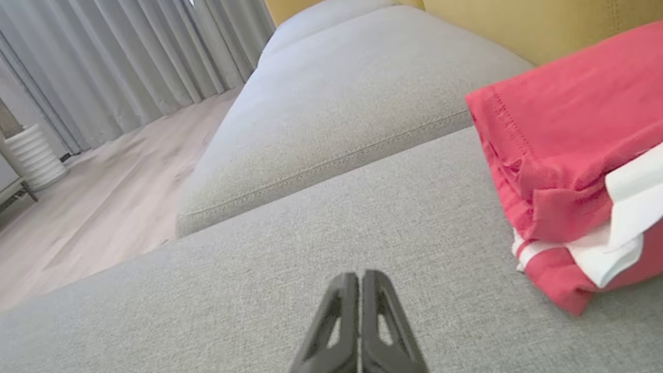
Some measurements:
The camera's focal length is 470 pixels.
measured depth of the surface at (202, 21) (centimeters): 359.9
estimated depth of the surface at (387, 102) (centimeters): 64.2
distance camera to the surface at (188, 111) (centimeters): 359.6
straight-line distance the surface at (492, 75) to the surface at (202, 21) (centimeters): 335.8
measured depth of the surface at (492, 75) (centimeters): 61.3
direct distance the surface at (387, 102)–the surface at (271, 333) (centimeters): 45.0
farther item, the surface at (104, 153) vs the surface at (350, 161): surface at (104, 153)
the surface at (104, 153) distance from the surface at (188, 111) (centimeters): 66.2
